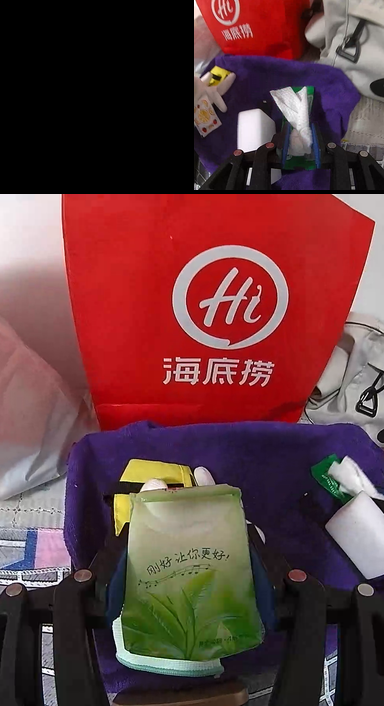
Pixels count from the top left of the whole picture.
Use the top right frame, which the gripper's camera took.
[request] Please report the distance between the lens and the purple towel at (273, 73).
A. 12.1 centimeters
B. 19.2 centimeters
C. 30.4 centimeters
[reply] B.
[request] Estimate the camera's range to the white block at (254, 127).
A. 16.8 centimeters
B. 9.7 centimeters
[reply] B.
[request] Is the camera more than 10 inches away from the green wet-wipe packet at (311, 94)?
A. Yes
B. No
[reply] B.
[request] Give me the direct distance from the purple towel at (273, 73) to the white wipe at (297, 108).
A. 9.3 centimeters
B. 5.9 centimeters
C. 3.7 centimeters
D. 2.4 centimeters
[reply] A.
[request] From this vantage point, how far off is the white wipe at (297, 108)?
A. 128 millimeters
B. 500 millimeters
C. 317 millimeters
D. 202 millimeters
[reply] A.
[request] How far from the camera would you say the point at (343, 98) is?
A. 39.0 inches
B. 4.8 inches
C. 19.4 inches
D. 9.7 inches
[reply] B.
